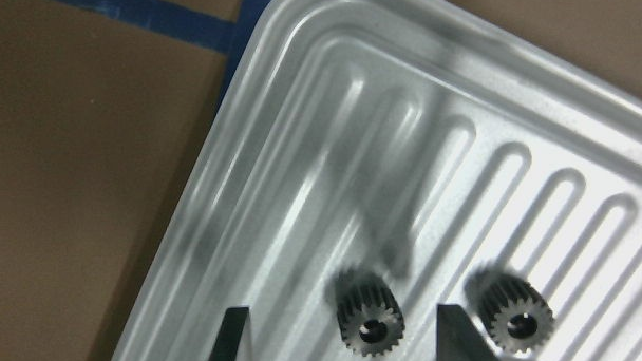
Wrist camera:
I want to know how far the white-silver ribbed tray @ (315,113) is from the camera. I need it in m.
0.153 m

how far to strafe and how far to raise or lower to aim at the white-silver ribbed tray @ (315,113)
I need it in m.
0.009 m to the left, 0.071 m up

